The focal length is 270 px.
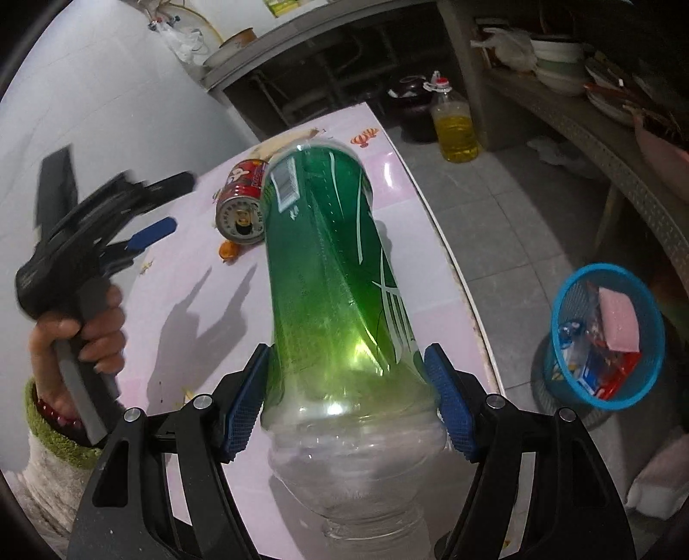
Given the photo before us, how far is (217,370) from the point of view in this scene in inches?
7.35

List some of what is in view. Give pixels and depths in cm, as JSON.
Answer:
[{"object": "green bottle", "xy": [336, 276], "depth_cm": 9.8}]

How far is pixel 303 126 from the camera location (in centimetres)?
44.0

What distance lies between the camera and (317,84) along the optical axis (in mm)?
1184

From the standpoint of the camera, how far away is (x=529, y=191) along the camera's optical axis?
27.39 inches

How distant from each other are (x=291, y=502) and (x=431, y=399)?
10.5 cm

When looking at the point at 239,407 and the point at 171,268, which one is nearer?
the point at 239,407

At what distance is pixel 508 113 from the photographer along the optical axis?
2.327 ft

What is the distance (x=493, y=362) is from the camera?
0.116 metres

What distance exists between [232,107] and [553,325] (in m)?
1.366

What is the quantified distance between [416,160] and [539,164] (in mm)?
521

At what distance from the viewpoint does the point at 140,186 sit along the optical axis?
12.5 centimetres

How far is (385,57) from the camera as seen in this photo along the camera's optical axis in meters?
0.961

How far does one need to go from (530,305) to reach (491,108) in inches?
28.11

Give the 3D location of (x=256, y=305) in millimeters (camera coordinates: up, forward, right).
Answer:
(-17, 207, -78)

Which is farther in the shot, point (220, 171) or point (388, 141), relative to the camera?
point (220, 171)

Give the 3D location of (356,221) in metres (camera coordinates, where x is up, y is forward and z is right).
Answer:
(0.028, 0.117, 0.002)
